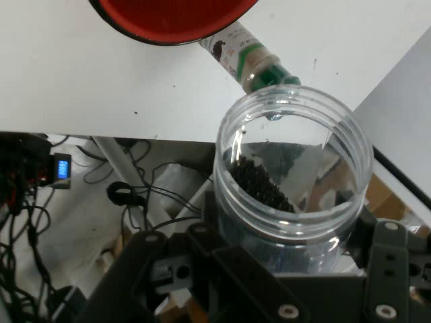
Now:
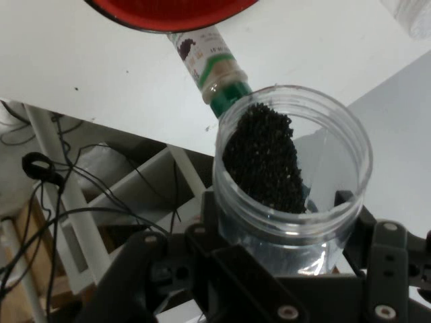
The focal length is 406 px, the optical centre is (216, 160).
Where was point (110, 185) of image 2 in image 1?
[189, 198]
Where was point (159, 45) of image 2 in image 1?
[196, 55]
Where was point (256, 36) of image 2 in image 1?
[283, 19]
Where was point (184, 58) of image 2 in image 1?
[218, 59]
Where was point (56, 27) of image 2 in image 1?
[105, 64]
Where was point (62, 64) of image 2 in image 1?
[118, 94]
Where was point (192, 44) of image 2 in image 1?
[222, 44]
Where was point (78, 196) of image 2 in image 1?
[162, 213]
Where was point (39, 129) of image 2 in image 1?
[114, 161]
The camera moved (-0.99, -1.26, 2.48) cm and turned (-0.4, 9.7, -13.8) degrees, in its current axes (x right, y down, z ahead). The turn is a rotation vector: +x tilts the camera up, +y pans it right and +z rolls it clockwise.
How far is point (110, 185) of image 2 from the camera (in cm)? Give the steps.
Same point in image 1: (189, 198)
Lens distortion: small
With the camera's turn undone = (189, 198) rotated by (0.4, -9.7, 13.8) degrees = (111, 180)
Parallax in y = 180 - 185 = -5 px, too small to triangulate
Depth by eye ≈ 166.2 cm
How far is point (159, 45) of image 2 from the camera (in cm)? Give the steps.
Same point in image 1: (196, 55)
Lens distortion: small
With the camera's turn undone = (196, 55) rotated by (0.4, -9.7, 13.8) degrees = (153, 40)
Parallax in x = 153 - 159 = -6 px, too small to triangulate
Depth by eye ≈ 34.4 cm
